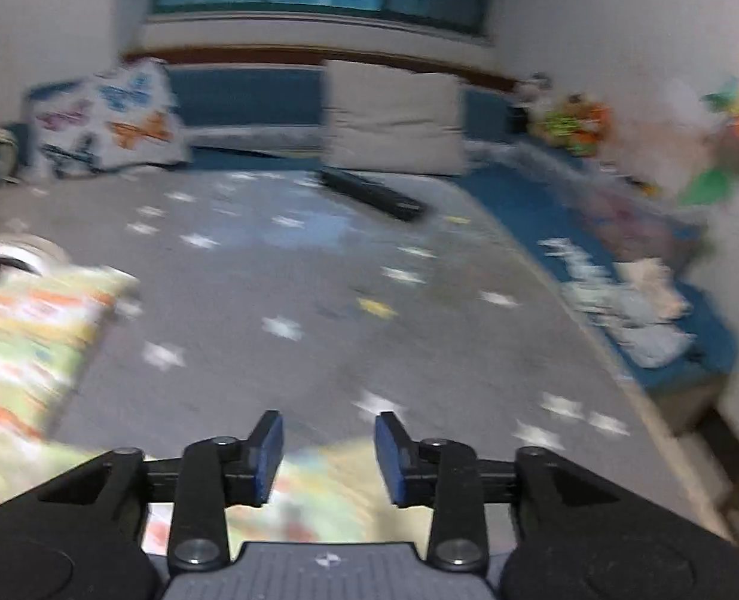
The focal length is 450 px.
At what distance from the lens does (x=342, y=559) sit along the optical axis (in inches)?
2.13

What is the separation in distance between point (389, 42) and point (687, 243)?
1.906m

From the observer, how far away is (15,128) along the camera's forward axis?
131.1cm

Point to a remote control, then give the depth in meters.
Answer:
(373, 195), 0.516 meters

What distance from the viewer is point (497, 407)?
272mm

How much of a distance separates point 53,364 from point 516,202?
155.5cm

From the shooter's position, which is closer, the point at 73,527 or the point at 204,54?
the point at 73,527

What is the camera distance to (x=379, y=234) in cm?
45.7

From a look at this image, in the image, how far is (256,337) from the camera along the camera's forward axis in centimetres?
29.6

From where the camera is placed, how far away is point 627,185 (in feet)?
3.941

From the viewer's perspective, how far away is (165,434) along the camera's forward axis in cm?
21.6

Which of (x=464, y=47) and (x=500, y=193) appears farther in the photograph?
(x=464, y=47)

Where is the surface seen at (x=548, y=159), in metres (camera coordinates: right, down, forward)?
(0.743, -0.574, 1.664)

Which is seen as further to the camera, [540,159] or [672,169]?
[540,159]

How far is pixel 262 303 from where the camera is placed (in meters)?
0.332

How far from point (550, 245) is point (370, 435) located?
1.182m

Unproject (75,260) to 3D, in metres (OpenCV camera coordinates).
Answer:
(-0.271, -0.039, 0.346)

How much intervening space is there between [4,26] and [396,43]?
6.874 ft
